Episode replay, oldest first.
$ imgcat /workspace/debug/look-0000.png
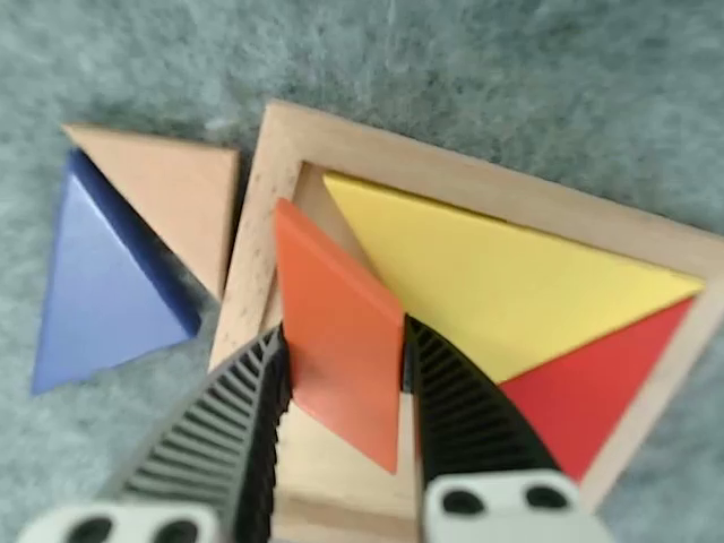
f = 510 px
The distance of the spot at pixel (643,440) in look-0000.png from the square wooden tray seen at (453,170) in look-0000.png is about 0.10 metres.
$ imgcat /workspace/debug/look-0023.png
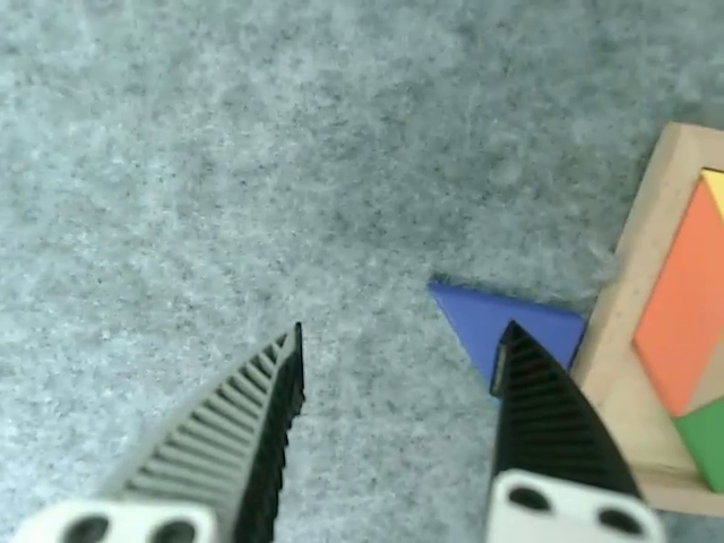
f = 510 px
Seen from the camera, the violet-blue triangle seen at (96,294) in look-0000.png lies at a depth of 0.11 metres.
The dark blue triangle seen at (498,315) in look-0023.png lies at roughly 0.15 metres from the camera.
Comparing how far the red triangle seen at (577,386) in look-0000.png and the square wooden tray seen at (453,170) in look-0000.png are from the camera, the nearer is the square wooden tray.
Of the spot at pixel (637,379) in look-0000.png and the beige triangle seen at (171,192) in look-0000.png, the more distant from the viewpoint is the spot at pixel (637,379) in look-0000.png.
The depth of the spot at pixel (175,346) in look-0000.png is 0.13 metres.
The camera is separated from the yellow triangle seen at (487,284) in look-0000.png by 0.12 metres.
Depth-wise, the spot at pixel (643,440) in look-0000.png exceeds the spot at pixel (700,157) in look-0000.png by 0.03 metres.
